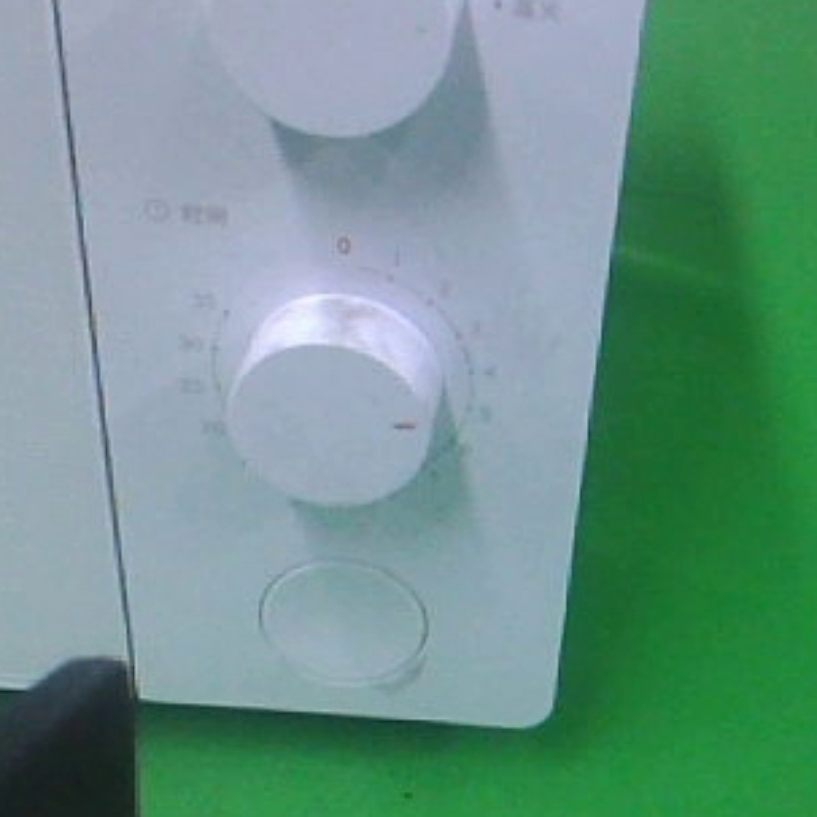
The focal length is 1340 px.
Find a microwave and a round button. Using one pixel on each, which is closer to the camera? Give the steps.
Microwave: at (152, 165), depth ≈ 23.0 cm
Round button: at (343, 621), depth ≈ 28.5 cm
Compare the depths: 23.0 < 28.5
Closer: microwave
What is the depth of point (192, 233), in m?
0.237
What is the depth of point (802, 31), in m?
0.811
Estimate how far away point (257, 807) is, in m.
0.298
